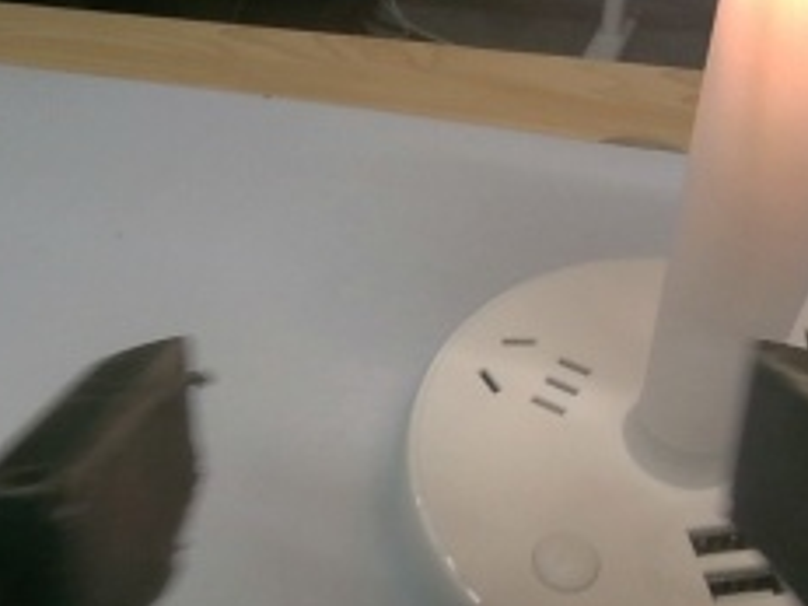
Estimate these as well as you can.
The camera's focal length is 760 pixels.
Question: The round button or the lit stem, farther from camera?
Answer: the round button

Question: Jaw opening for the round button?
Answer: around 12 mm

